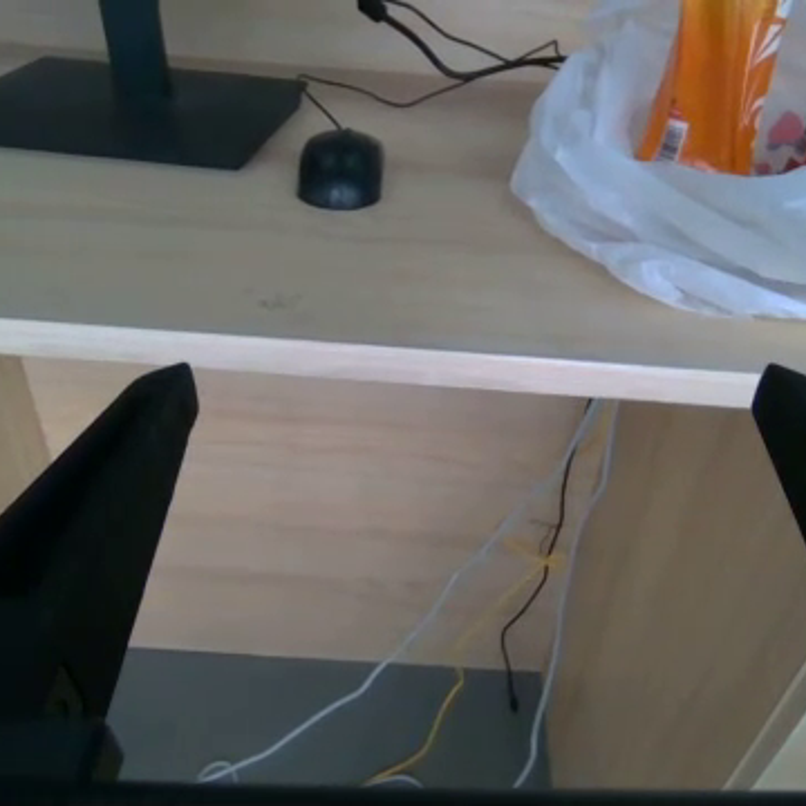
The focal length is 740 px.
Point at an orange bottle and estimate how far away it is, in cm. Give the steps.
Pixel: (704, 122)
Opposite edges: (668, 69), (766, 92)
Apparent size = sqrt((766 - 668)^2 + (92 - 69)^2) = 101 px
True size: about 5.7 cm
Depth = focal length * true size / apparent size = 740 * 5.7 / 101 = 41.8 cm
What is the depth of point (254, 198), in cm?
43.8
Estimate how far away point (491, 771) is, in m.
1.10
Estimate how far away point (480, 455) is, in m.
0.94
